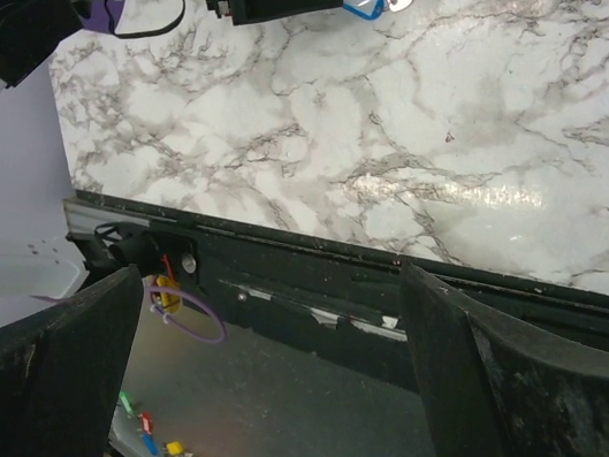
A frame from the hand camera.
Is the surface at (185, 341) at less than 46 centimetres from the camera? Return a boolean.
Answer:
False
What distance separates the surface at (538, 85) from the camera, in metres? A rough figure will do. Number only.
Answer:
0.32
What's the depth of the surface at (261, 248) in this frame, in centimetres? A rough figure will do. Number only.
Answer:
54
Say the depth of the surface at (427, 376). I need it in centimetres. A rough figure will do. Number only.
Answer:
12
